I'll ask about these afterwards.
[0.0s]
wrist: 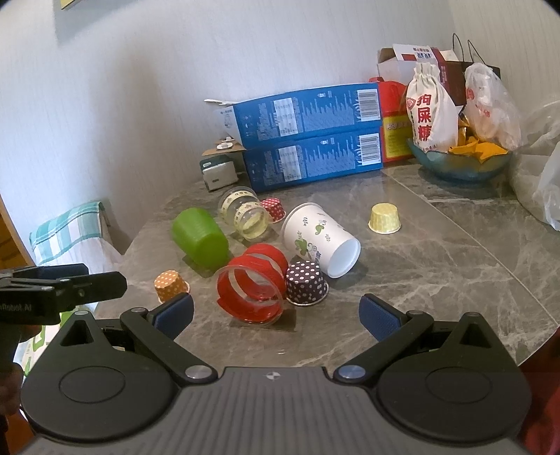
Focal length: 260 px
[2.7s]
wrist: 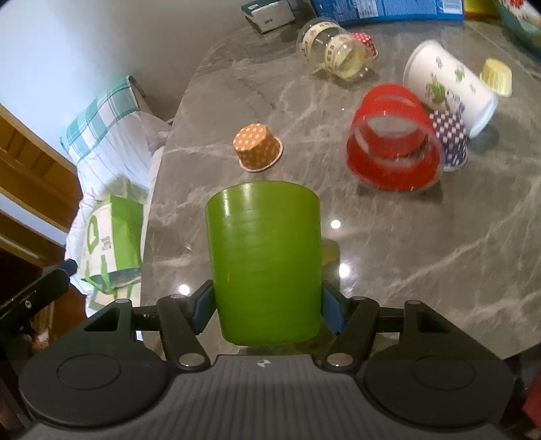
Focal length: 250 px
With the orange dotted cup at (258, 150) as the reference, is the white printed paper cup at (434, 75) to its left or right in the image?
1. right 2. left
1.
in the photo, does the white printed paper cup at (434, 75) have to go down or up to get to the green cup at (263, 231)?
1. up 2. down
2.
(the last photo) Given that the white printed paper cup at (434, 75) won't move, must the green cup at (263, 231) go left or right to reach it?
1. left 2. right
2.
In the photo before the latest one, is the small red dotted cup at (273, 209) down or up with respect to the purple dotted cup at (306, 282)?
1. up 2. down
1.
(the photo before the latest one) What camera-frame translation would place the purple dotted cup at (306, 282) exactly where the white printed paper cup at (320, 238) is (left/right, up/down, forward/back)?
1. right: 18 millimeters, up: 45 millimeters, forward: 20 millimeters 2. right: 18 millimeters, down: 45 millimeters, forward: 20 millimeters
1.
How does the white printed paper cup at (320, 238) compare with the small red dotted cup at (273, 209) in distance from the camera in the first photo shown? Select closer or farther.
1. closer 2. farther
1.
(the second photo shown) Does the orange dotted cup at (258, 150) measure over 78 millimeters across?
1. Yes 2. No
2.
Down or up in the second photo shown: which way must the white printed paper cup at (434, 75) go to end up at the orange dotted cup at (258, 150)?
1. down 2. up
1.
